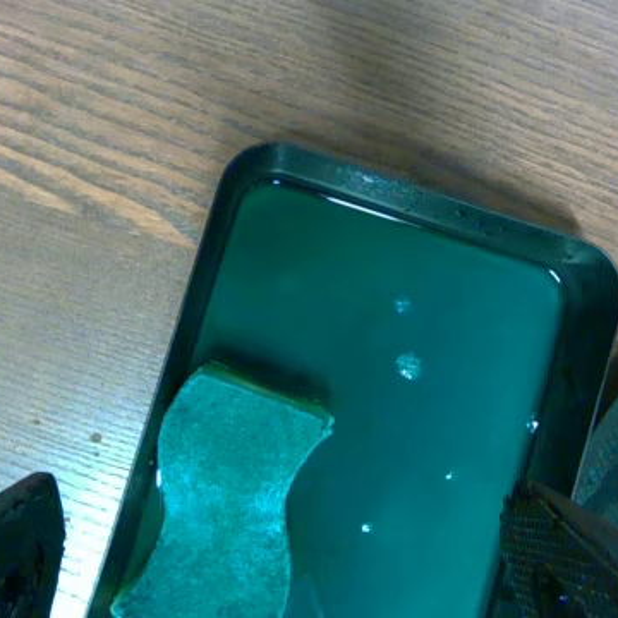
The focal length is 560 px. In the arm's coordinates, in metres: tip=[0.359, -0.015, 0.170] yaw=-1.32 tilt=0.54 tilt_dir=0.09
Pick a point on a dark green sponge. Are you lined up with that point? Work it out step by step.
Dark green sponge: at (239, 436)
Where the gripper would land: (247, 413)
Gap right in the image ≈ -0.004 m
Gap up in the image ≈ -0.010 m
Image right, in the arm's axes = (cos(yaw), sin(yaw)) = (cos(-1.32), sin(-1.32)) = (0.248, -0.969)
Image up, in the arm's axes = (-sin(yaw), cos(yaw)) = (0.969, 0.248)
Move = gap right × image right + gap up × image up = -0.004 × (0.248, -0.969) + (-0.010) × (0.969, 0.248) = (-0.011, 0.001) m
Target = tip + move = (0.359, -0.015) + (-0.011, 0.001) = (0.348, -0.014) m
Distance to move = √((-0.011)² + 0.001²) = 0.011 m
Lined up (within 0.02 m)? 0.011 < 0.02, so yes
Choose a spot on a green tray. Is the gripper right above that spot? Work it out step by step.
Green tray: at (400, 306)
Where the gripper would land: (247, 413)
Gap right in the image ≈ 0.077 m
Gap up in the image ≈ 0.050 m
Image right, in the arm's axes = (cos(yaw), sin(yaw)) = (cos(-1.32), sin(-1.32)) = (0.248, -0.969)
Image up, in the arm's axes = (-sin(yaw), cos(yaw)) = (0.969, 0.248)
Move = gap right × image right + gap up × image up = 0.077 × (0.248, -0.969) + 0.050 × (0.969, 0.248) = (0.068, -0.062) m
Target = tip + move = (0.359, -0.015) + (0.068, -0.062) = (0.427, -0.077) m
Distance to move = √(0.068² + (-0.062)²) = 0.092 m
Lined up (within 0.02 m)? 0.092 ≥ 0.02, so no
